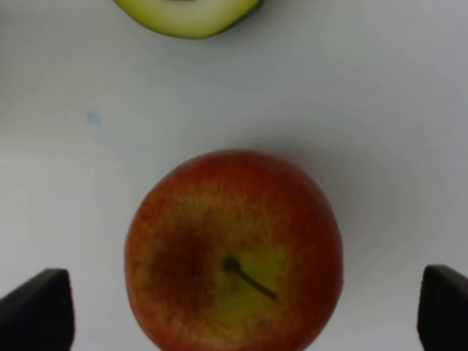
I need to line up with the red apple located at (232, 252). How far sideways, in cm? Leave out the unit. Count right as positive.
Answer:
-0.5
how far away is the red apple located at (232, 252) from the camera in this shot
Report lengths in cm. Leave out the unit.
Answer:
14.1
